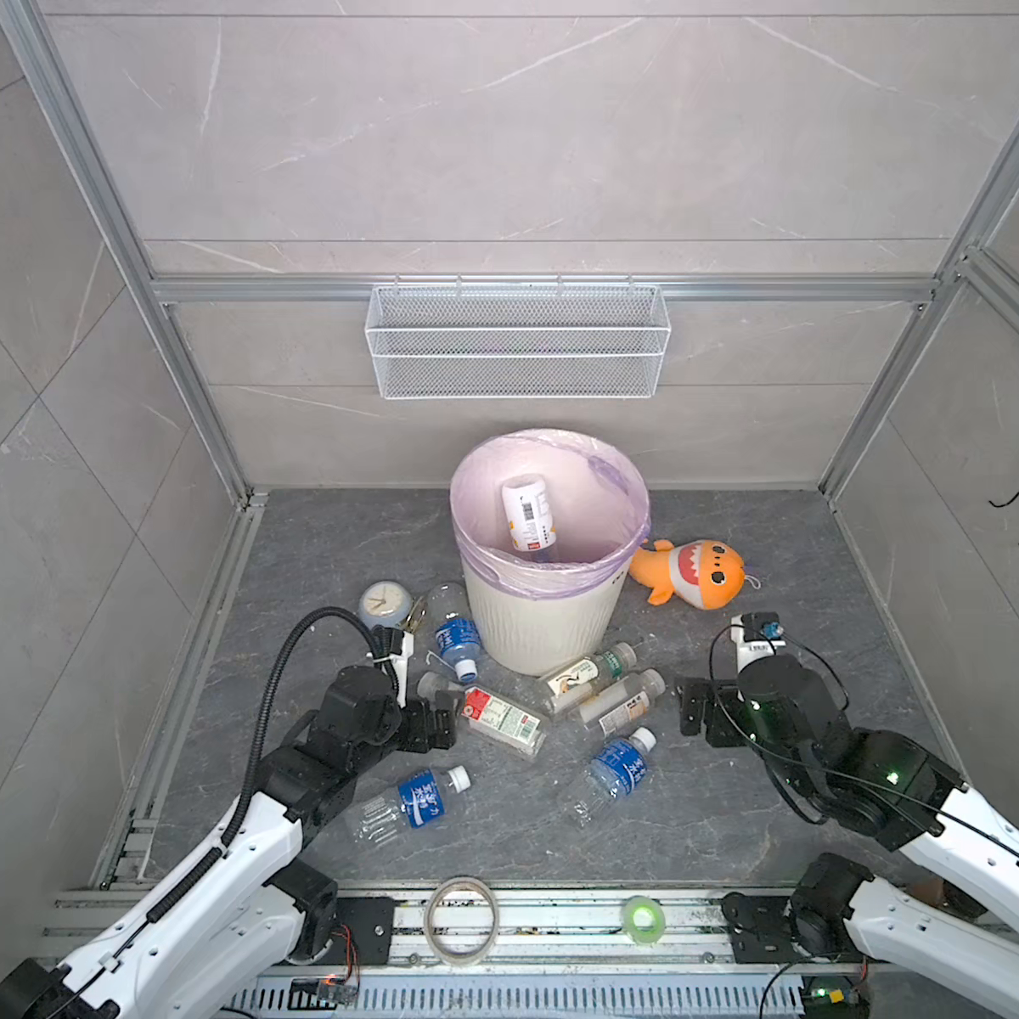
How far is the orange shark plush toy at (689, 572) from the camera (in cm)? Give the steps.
Edges: (689, 539), (689, 606)
Physical span ≈ 11.2 cm
Span in the image = 606 - 539 = 67 px
Focal length ≈ 620 px
Depth = focal length · physical span / span in the image = 620 · 11.2 / 67 = 103.6 cm
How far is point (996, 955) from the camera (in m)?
0.540
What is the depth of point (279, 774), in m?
0.581
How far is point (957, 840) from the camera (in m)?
0.466
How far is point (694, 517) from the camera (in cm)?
118.6
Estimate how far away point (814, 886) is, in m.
0.671
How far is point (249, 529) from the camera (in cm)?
119.8
